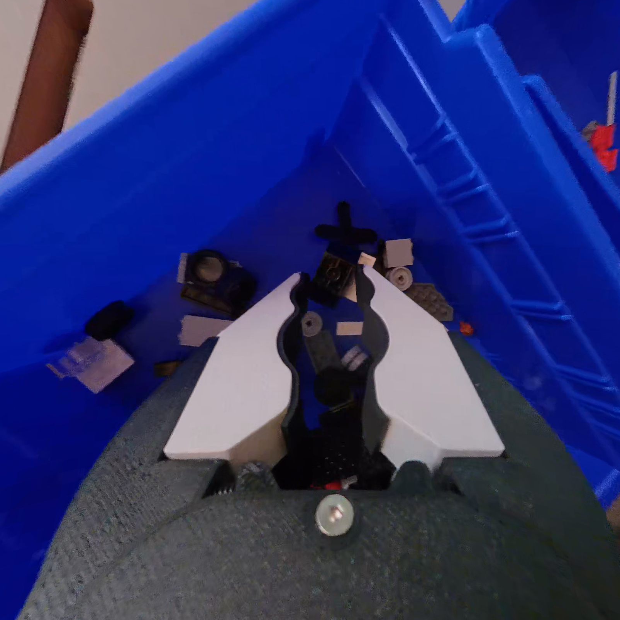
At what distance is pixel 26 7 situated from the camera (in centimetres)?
15.7

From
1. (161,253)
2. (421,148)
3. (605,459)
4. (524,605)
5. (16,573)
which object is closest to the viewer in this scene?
(524,605)

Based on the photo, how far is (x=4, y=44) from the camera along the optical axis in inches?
6.19

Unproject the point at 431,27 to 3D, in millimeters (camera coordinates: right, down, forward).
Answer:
(39, -89, 93)

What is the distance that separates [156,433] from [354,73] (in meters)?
0.15

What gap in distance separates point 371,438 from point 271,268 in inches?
4.83

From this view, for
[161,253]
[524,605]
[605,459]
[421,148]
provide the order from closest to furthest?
[524,605]
[421,148]
[161,253]
[605,459]

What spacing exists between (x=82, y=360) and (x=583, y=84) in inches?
14.23

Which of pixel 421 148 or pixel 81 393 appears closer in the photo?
pixel 421 148

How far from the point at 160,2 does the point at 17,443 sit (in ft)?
0.70

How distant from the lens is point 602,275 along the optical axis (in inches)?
4.09

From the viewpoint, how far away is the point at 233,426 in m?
0.07

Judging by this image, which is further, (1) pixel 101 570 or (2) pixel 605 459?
(2) pixel 605 459

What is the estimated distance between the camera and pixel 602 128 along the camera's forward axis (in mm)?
205

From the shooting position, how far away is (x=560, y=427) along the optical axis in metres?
0.20

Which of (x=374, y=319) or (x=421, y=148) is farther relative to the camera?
(x=421, y=148)

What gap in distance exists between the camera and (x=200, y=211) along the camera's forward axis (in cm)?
14.1

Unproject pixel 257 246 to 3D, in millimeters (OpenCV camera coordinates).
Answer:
(-28, -36, 178)

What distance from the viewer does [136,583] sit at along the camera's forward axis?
0.152ft

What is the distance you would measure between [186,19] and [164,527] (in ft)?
0.74

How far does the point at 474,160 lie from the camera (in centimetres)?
11.3

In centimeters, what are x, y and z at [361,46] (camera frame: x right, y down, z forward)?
(2.0, -9.8, 11.3)

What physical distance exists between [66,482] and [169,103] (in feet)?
0.45
